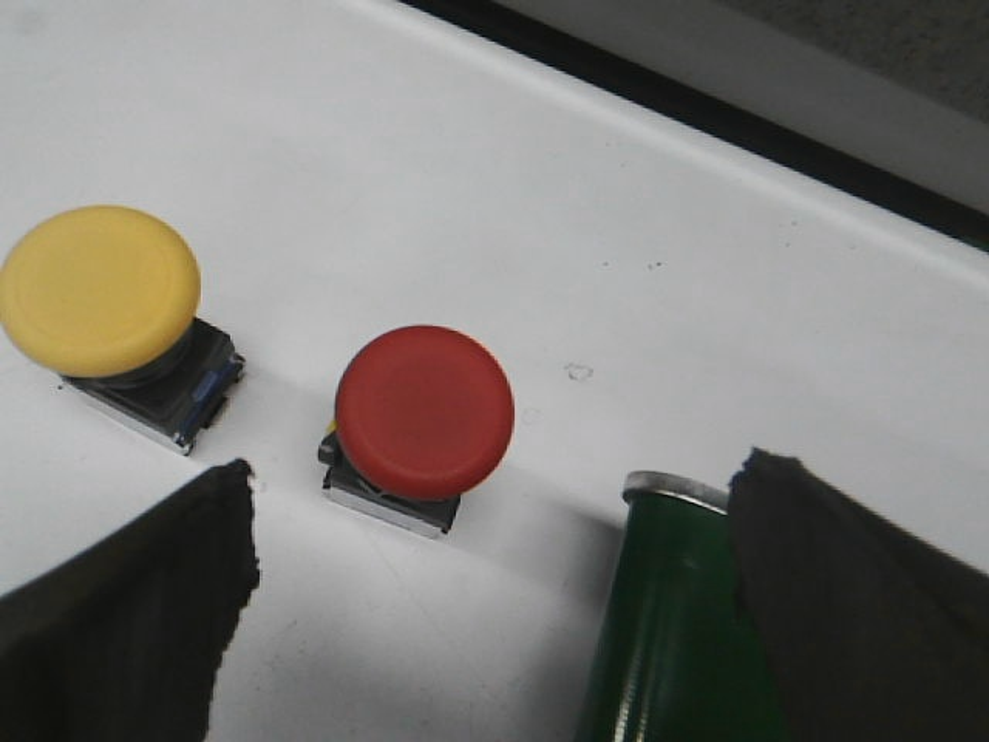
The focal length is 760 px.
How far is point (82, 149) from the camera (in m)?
0.247
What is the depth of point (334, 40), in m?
0.282
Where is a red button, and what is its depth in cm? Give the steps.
Position in the image: (424, 398)
Endpoints: (336, 413), (512, 413)
Size in the image = 512 - 336 = 176 px
True size ~ 3.7 cm
Depth = focal length * true size / size in the image = 760 * 3.7 / 176 = 16.0 cm
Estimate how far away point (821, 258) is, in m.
0.288
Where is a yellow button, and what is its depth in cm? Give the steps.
Position in the image: (101, 282)
Endpoints: (99, 206), (99, 376)
Size in the image = 376 - 206 = 170 px
True size ~ 3.7 cm
Depth = focal length * true size / size in the image = 760 * 3.7 / 170 = 16.5 cm
